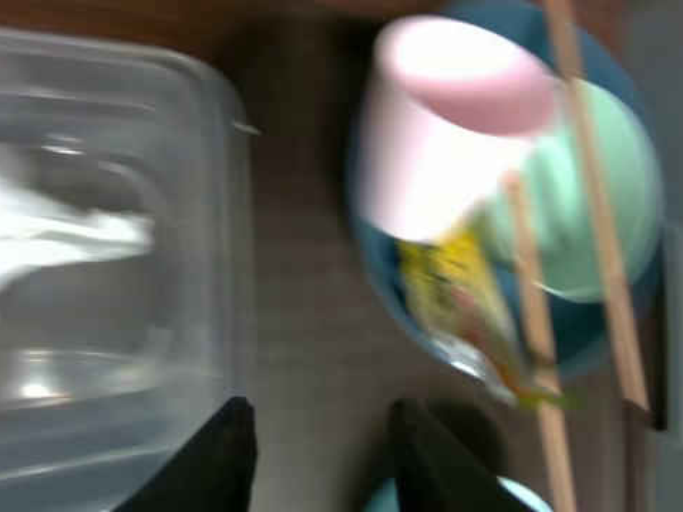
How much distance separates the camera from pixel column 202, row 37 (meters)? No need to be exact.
0.23 m
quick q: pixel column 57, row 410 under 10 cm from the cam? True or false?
False
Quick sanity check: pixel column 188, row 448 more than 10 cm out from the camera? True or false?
False
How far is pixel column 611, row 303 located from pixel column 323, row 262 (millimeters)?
159 mm
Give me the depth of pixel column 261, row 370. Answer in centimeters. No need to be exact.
24 cm
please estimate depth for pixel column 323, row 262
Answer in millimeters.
255 mm
